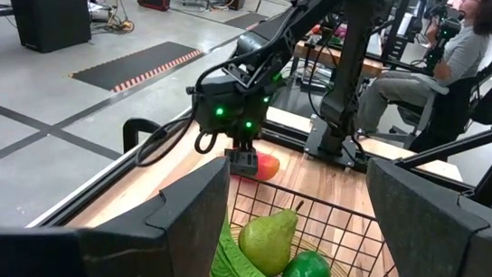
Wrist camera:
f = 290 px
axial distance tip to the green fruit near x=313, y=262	217 millimeters
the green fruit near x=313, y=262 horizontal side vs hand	right
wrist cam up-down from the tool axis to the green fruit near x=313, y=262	268 millimeters down
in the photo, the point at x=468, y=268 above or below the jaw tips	below
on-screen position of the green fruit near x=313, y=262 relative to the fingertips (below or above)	below
